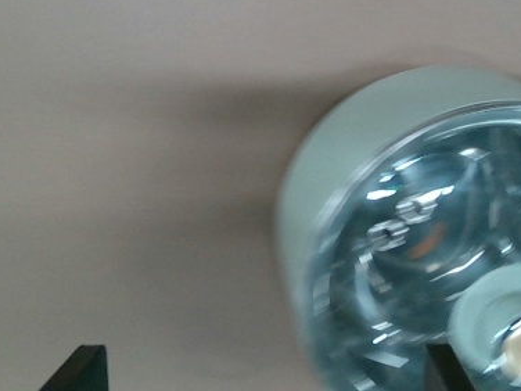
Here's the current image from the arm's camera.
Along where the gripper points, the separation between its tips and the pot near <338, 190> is 13.8 cm.
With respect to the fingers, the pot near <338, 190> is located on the right.
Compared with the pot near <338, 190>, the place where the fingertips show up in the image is lower.
